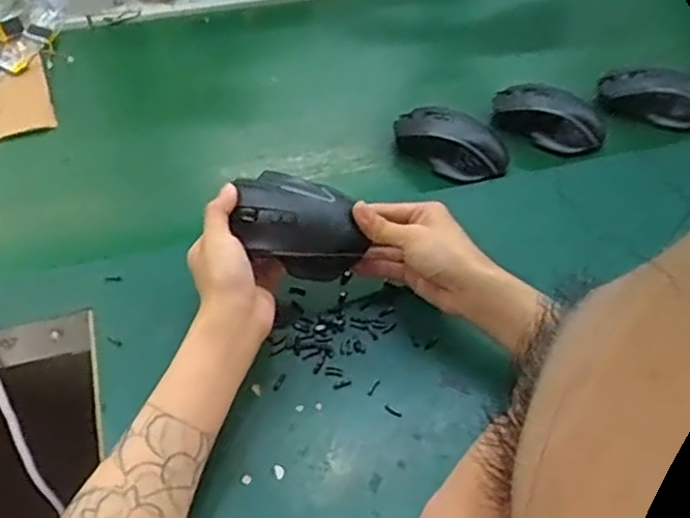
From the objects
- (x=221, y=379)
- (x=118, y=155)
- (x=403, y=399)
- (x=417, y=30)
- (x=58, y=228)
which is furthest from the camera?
(x=417, y=30)

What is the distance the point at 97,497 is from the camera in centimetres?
39.4

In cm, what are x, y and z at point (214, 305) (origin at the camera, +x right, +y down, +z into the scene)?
(-8.7, 3.1, 45.9)

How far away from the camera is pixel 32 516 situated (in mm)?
791

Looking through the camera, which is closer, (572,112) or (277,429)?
(277,429)

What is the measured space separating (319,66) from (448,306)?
1.307ft

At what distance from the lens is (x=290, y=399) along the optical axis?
1.624 ft

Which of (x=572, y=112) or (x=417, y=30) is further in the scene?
(x=417, y=30)

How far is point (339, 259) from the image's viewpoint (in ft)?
1.71

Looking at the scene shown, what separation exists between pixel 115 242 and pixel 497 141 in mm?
373

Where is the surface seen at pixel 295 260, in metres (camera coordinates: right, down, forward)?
(-0.037, 0.001, 0.519)

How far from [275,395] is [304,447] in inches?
1.80

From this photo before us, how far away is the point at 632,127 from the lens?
0.69m

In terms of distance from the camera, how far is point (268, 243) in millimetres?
506

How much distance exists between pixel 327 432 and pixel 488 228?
31.7 cm

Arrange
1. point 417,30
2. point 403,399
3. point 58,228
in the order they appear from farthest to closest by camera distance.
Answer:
point 417,30 > point 58,228 > point 403,399

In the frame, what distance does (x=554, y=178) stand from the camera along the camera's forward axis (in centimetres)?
66.7

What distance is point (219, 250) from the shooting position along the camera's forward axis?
1.583ft

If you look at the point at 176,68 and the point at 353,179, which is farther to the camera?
the point at 176,68

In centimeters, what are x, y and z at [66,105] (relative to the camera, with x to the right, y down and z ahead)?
(-30.3, -16.7, 74.3)

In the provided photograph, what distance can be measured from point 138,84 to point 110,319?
1.247 feet

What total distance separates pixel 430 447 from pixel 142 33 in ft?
2.10

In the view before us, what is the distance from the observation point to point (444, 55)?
0.80 m
